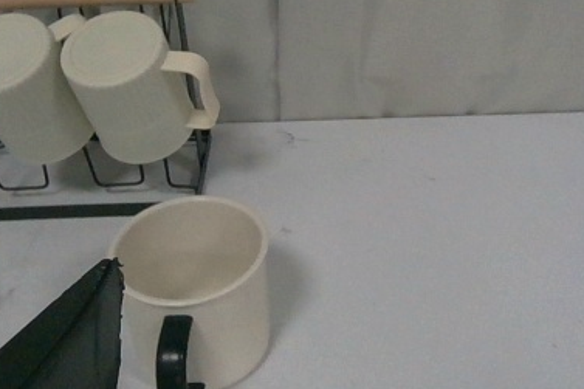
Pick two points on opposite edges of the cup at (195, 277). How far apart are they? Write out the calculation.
Actual size ≈ 11.9 cm
Opposite edges: (178, 198), (220, 387)
Apparent size = √((220 - 178)² + (387 - 198)²) = 194 px
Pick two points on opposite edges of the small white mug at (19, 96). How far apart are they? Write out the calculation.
Actual size ≈ 11.1 cm
Opposite edges: (12, 12), (25, 159)
Apparent size = √((25 - 12)² + (159 - 12)²) = 148 px
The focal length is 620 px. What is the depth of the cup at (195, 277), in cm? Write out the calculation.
Distance from the camera = focal length × actual size / apparent size = 620 × 11.9 / 194 = 38.0 cm
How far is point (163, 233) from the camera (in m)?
0.400
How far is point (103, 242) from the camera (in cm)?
49.7
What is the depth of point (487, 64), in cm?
61.3
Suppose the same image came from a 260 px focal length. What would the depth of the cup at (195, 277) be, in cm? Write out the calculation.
Distance from the camera = focal length × actual size / apparent size = 260 × 11.9 / 194 = 15.9 cm
